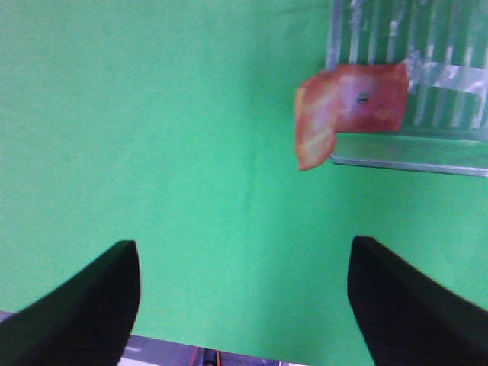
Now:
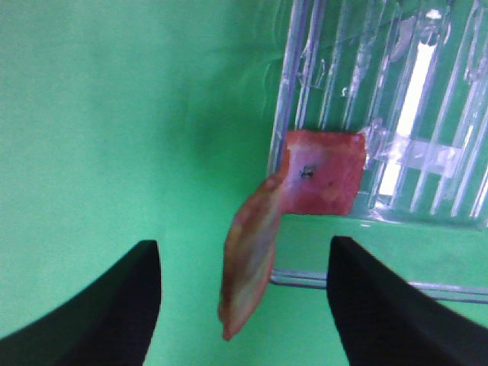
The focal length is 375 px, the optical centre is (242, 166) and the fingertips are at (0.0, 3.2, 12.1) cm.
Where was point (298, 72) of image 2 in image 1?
[349, 21]
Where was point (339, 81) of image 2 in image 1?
[382, 25]
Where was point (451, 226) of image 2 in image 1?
out of view
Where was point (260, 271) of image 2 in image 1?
[321, 134]
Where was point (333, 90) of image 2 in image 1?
[377, 32]
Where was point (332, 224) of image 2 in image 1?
[385, 139]
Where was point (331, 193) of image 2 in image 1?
[382, 113]
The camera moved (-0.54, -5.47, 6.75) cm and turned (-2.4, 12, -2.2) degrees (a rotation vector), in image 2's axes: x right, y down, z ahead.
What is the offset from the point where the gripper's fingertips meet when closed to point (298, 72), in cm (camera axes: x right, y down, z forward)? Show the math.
Match in image 1: (349, 21)
Lens distortion: small
Without the rotation = (349, 21) rotated by (2.4, -12, 2.2) degrees = (274, 11)
Disparity in y = 11 − 72 = -61 px
Pixels from centre = 11 − 166 = -155 px
Depth = (focal length × move down − pixels from centre × move ahead) ÷ disparity = (375 × (-5.47) − (-155) × 6.75) ÷ (-61) = (-2051.25 − (-1046.25)) ÷ (-61) = -1005 ÷ (-61) = 16.5 cm
Right of the camera = (x − centre x) × depth ÷ focal length = (298 − 242) × 16.5 ÷ 375 = 2.5 cm
Down from the camera = (y − centre y) × depth ÷ focal length = (72 − 166) × 16.5 ÷ 375 = -4.1 cm
From the fingertips = (right, down, depth) − fingertips = (2.5, -4.1, 16.5) − (0.0, 3.2, 12.1) = (2.5, -7.3, 4.4) cm
If I closed now, would that point be between the fingertips? no
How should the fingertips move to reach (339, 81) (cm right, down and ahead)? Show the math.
Match in image 1: (382, 25)
Lens distortion: small
Without the rotation = (382, 25) rotated by (2.4, -12, 2.2) degrees = (305, 19)
Disparity in y = 19 − 81 = -62 px
Pixels from centre = 19 − 166 = -147 px
Depth = (focal length × move down − pixels from centre × move ahead) ÷ disparity = (375 × (-5.47) − (-147) × 6.75) ÷ (-62) = (-2051.25 − (-992.25)) ÷ (-62) = -1059 ÷ (-62) = 17.1 cm
Right of the camera = (x − centre x) × depth ÷ focal length = (339 − 242) × 17.1 ÷ 375 = 4.4 cm
Down from the camera = (y − centre y) × depth ÷ focal length = (81 − 166) × 17.1 ÷ 375 = -3.9 cm
From the fingertips = (right, down, depth) − fingertips = (4.4, -3.9, 17.1) − (0.0, 3.2, 12.1) = (4.4, -7.1, 5.0) cm
If I closed now, would that point be between the fingertips? no
